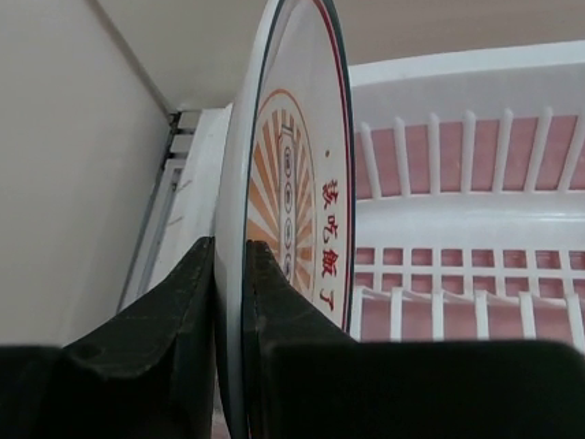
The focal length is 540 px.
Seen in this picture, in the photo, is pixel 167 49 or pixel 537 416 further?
pixel 167 49

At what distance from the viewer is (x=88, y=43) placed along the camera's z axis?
1.494ft

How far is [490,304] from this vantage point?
34.1 cm

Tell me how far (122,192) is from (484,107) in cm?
34.7

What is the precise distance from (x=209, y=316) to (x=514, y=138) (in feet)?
0.872

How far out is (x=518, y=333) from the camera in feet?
1.091

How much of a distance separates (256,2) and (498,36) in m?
0.183

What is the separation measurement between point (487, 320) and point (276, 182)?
20.3 centimetres

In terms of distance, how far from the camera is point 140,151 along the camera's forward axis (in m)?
0.539

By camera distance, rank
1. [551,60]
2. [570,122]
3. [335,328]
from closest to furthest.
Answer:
1. [335,328]
2. [551,60]
3. [570,122]

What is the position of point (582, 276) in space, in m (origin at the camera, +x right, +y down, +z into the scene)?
(0.180, 0.035, 0.347)

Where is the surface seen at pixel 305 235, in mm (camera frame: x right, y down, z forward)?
(5, 6, 218)

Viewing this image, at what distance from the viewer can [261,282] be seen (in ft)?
0.355

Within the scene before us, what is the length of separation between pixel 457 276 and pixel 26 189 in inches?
12.63

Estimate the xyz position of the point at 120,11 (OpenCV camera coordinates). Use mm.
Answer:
(-146, -177, 436)

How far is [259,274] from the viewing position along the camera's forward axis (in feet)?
0.371

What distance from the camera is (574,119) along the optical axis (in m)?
0.297

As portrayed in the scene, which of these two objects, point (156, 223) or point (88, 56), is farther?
point (156, 223)

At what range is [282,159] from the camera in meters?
0.193

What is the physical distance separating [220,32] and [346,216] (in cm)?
25.6

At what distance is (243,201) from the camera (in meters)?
0.112

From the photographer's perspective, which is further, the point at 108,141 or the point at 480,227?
the point at 108,141

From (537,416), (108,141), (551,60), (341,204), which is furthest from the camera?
(108,141)
